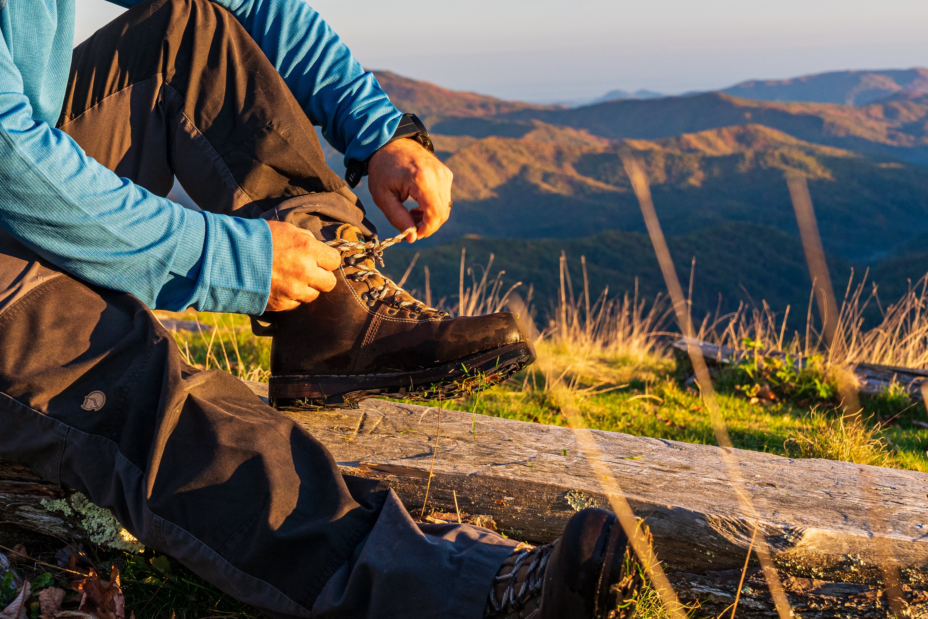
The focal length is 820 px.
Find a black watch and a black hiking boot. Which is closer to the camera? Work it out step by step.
Black watch: at (400, 133), depth ~ 99.7 cm
Black hiking boot: at (384, 340), depth ~ 89.9 cm
Compare the depths: 89.9 < 99.7
Closer to the camera: black hiking boot
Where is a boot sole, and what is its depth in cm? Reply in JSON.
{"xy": [403, 382], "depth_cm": 90.4}
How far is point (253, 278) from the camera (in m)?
0.78
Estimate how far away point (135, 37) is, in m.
0.88
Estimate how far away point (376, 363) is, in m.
0.91
